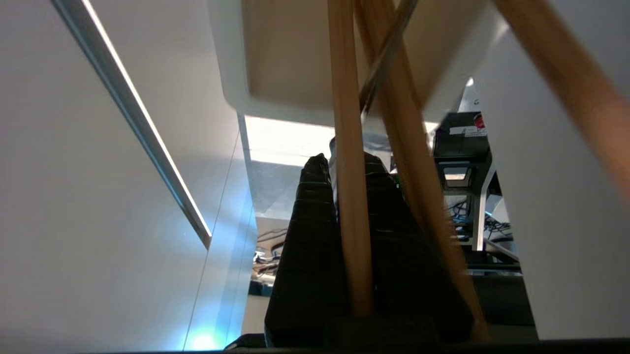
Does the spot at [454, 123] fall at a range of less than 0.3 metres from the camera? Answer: nope
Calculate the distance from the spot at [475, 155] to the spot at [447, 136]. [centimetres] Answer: 10 centimetres
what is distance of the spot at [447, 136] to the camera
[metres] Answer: 0.62 metres
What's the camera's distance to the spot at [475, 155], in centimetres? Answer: 67 centimetres
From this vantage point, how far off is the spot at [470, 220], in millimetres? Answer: 830 millimetres
